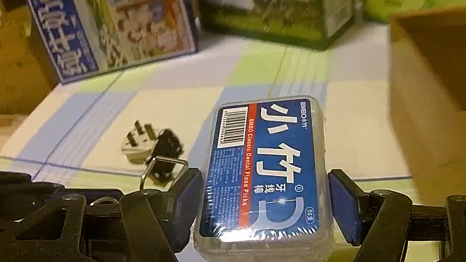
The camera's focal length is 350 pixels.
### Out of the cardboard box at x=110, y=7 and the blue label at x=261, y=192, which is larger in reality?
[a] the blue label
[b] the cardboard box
b

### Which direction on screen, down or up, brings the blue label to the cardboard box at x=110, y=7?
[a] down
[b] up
b

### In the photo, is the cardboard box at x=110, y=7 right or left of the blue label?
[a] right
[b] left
b

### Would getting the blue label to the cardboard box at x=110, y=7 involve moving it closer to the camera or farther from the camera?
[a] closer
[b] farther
b

